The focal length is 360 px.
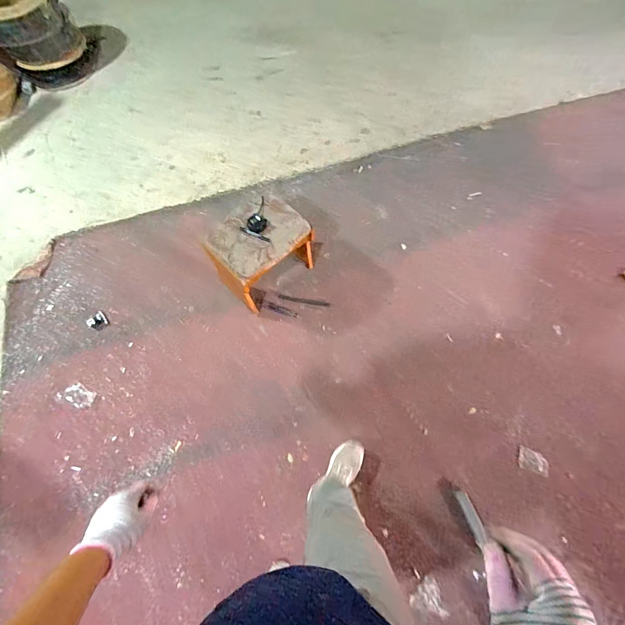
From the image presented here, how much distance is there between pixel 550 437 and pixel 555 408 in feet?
0.401

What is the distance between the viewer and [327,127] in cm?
228.7

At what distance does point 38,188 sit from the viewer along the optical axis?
2.009 metres

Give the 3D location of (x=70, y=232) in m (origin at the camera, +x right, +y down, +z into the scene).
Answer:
(-1.353, -0.448, 1.911)

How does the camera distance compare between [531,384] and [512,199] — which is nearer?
[531,384]

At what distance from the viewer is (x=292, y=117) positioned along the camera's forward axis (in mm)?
2297

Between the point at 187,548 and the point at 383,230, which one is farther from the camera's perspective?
the point at 383,230

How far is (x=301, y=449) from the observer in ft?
4.761

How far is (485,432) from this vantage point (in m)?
1.438

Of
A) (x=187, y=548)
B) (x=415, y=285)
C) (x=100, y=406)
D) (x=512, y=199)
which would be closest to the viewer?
(x=187, y=548)

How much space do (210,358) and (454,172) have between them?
68.45 inches

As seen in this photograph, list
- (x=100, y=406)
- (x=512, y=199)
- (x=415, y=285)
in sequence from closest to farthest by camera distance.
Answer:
(x=100, y=406), (x=415, y=285), (x=512, y=199)

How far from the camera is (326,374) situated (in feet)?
5.168

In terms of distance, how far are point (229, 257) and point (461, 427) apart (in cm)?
115.1

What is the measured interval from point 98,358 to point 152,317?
0.301 metres

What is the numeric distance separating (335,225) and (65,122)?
1902 millimetres

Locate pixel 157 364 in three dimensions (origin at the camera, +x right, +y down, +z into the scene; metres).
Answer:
(-0.709, 0.235, 1.599)

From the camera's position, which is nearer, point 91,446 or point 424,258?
point 91,446

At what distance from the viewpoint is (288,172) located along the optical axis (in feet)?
6.778

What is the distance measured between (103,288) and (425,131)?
6.939 feet

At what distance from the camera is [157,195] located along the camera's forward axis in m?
2.101

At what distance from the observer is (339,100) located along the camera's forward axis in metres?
2.434

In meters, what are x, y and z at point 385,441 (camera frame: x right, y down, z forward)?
(0.304, 0.538, 1.520)
